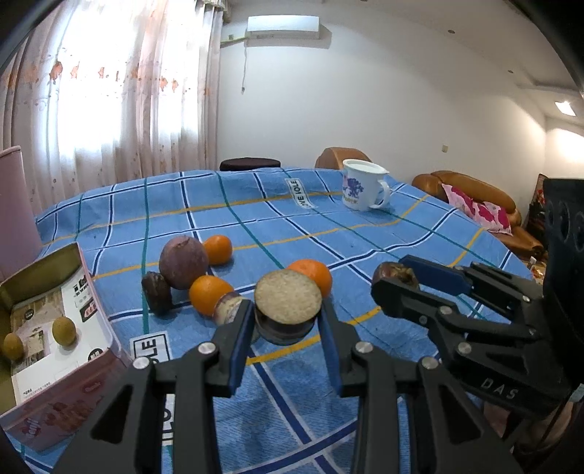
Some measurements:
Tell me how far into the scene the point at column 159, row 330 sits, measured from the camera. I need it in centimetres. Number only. 16
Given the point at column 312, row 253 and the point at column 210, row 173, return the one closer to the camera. point at column 312, row 253
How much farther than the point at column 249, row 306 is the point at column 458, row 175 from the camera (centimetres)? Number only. 191
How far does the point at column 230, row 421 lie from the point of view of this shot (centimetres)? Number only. 10
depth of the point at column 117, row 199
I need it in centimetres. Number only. 34
